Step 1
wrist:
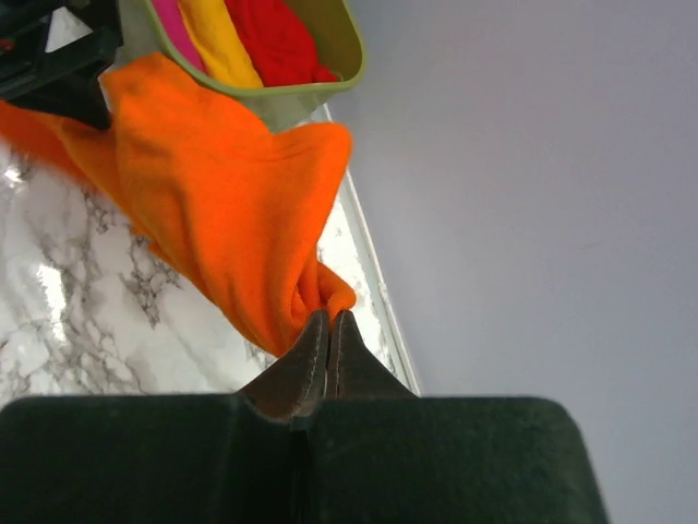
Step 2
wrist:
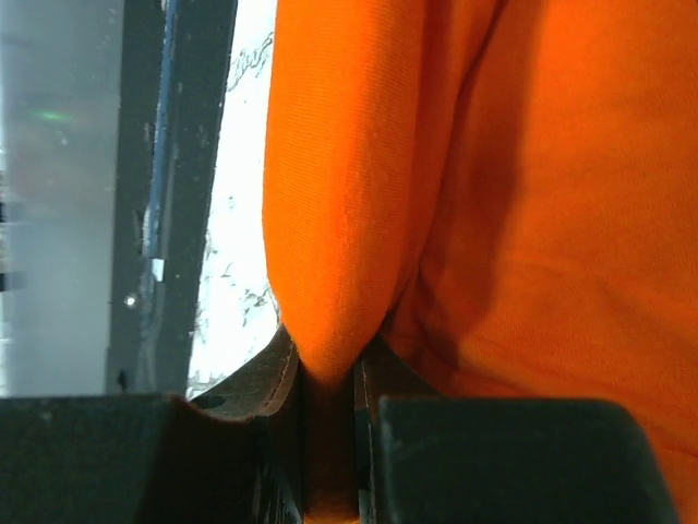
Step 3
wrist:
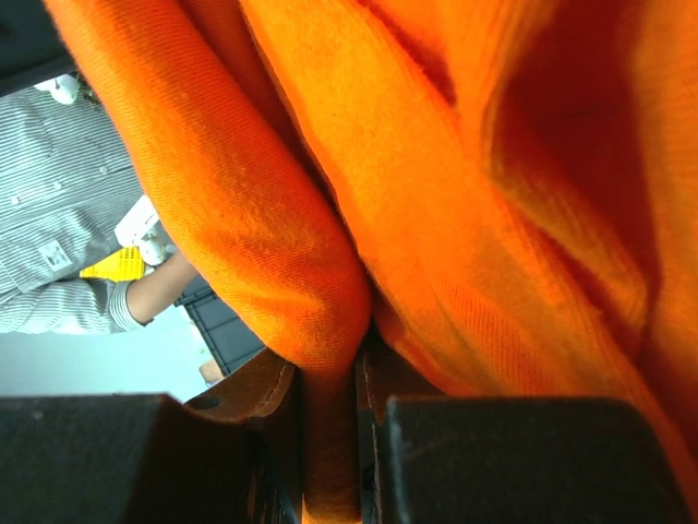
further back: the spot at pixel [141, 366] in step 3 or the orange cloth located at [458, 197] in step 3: The spot at pixel [141, 366] in step 3.
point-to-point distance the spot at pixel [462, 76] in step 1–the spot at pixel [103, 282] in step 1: 49.3 centimeters.
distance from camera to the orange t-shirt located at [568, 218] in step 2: 10.2 centimeters.
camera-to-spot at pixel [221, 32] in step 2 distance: 21.0 centimeters.
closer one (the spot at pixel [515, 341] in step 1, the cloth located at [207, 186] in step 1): The cloth located at [207, 186] in step 1.
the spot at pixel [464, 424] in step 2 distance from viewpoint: 3.3 centimeters.
